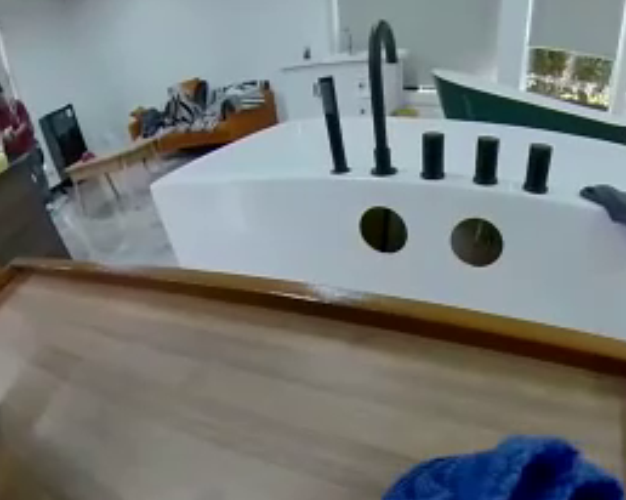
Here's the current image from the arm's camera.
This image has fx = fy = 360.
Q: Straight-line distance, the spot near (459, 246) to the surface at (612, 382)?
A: Roughly 638 mm
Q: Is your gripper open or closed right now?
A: I can't tell, because no gripper fingers are clearly visible in the photo.
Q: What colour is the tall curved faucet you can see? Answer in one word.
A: Black
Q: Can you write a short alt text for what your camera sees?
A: A wooden surface with a fuzzy cloth on it, in front of a white bathtub with a tall curved faucet, in a bright room.
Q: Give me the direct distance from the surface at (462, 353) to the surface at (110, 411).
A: Roughly 197 mm
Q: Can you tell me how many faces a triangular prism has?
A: A triangular prism has five faces.
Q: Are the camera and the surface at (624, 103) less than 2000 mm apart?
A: No
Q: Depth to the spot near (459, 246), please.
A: Roughly 735 mm
